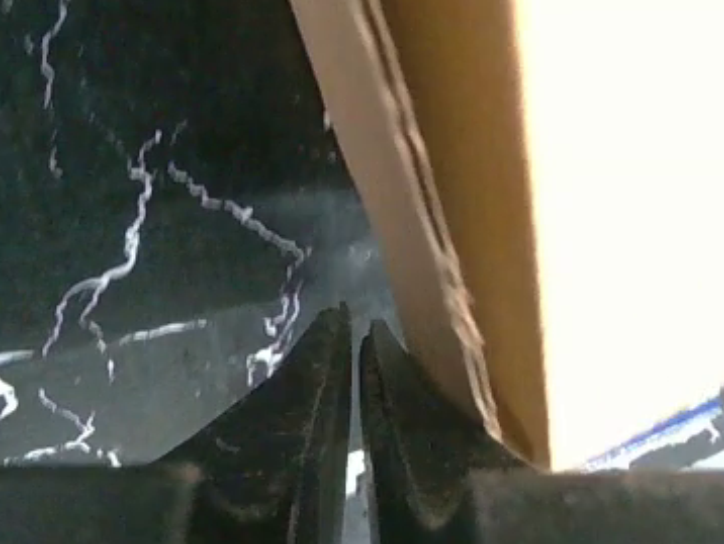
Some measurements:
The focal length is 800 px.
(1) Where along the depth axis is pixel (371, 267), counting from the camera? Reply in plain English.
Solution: 16.3 cm, roughly.
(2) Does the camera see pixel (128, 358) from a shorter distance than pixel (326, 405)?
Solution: no
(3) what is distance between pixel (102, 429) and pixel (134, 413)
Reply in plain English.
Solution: Approximately 0.7 cm.
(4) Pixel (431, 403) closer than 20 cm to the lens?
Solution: yes
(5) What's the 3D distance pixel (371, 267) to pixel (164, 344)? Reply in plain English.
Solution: Looks like 4.4 cm.
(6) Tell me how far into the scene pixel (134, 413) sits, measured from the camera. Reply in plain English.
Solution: Around 16.5 cm.
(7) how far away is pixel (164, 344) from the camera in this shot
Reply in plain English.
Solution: Around 15.4 cm.
